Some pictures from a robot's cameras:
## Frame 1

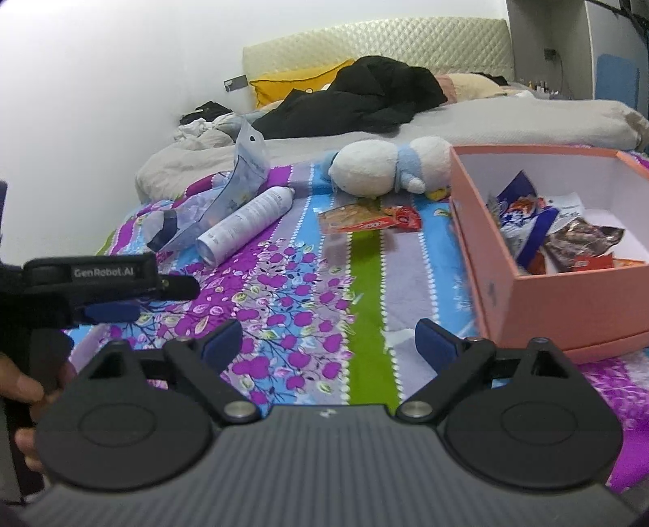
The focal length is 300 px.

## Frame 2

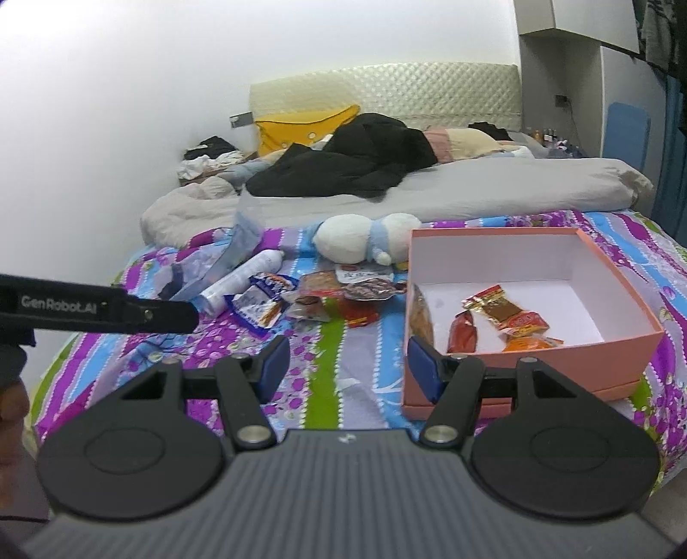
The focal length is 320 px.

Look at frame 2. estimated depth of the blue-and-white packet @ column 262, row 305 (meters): 0.59
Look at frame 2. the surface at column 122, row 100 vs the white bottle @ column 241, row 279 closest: white bottle @ column 241, row 279
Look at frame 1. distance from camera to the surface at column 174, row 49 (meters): 1.54
